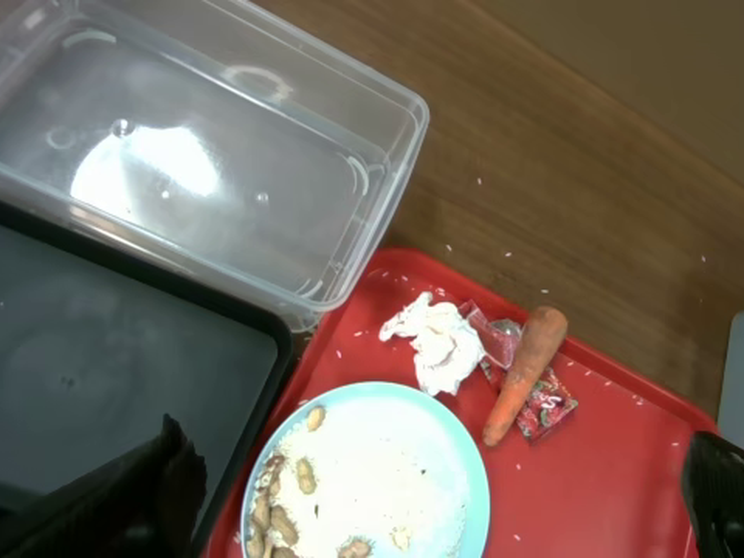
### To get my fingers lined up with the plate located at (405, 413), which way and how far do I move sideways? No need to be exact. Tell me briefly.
3 cm left or so.

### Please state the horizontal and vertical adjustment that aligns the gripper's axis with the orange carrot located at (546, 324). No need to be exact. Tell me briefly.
Shift 9 cm right and 15 cm down.

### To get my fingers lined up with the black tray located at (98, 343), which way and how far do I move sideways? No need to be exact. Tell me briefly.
25 cm left or so.

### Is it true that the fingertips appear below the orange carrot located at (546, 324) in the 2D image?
Yes.

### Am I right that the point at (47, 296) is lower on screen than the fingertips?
No.

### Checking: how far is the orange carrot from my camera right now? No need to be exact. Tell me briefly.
Roughly 43 cm.

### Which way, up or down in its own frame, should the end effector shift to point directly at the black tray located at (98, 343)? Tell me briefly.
Shift down.

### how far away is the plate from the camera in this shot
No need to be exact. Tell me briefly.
The camera is 41 cm from the plate.

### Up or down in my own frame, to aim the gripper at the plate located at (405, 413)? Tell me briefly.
Move the gripper down.

